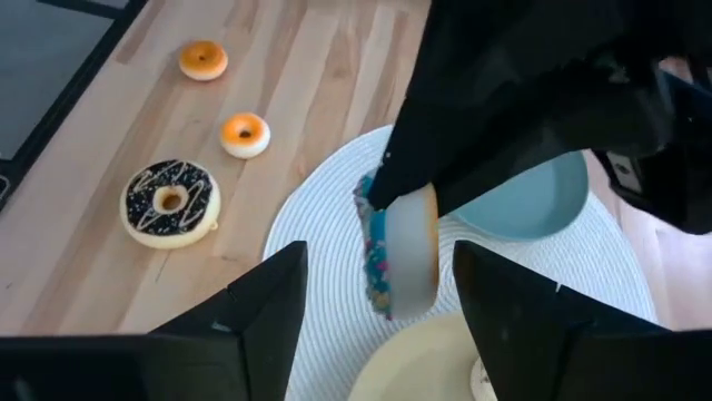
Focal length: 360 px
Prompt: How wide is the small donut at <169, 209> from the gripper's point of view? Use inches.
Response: Somewhere near 3.1 inches.

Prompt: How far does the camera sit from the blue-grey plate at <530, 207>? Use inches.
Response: Roughly 14.8 inches.

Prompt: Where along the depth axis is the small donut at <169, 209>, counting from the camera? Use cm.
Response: The depth is 30.8 centimetres.

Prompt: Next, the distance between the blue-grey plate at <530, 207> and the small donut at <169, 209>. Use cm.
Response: The distance is about 34.7 centimetres.

